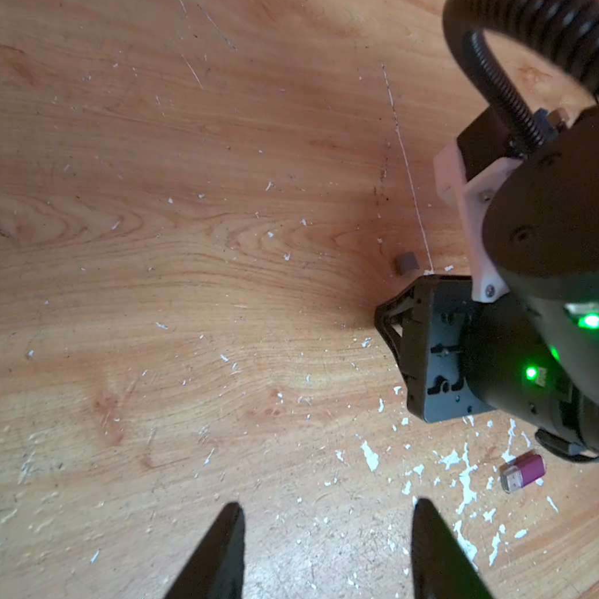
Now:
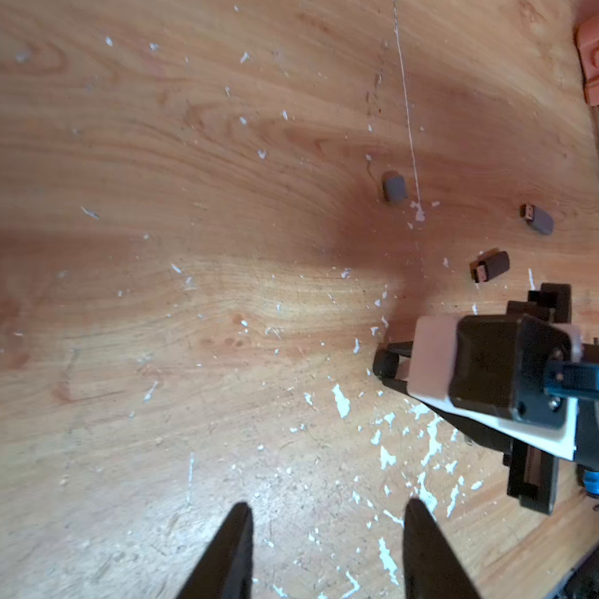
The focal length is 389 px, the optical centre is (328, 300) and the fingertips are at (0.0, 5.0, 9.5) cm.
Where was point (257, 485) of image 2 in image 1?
[298, 533]
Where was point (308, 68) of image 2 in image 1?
[321, 181]
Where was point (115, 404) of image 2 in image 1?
[183, 468]
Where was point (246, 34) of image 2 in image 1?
[269, 168]
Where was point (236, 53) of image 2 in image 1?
[262, 185]
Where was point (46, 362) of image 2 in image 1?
[135, 439]
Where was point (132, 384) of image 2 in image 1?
[195, 451]
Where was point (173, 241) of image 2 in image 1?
[221, 337]
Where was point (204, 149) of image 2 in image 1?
[241, 262]
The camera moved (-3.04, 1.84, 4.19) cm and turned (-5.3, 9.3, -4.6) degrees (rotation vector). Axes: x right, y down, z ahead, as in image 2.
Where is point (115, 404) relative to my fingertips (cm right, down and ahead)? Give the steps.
Match in image 1: (183, 468)
Lens distortion: small, but non-square pixels can throw off triangulation
Depth: about 16.4 cm
Right of the camera: about -9.0 cm
Down from the camera: about 4.1 cm
Offset = (right, down, depth) - fingertips = (-9.0, 4.1, 16.4) - (0.0, 5.0, 9.5) = (-9.0, -0.9, 6.9) cm
If I closed now, would that point be between the fingertips? no
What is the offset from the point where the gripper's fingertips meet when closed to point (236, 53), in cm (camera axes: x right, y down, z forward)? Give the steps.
Match in image 1: (262, 185)
Lens distortion: small, but non-square pixels can throw off triangulation
Depth: about 20.1 cm
Right of the camera: about -4.8 cm
Down from the camera: about -12.0 cm
Offset = (right, down, depth) - fingertips = (-4.8, -12.0, 20.1) - (0.0, 5.0, 9.5) = (-4.8, -17.0, 10.6) cm
If I closed now, would that point be between the fingertips? no
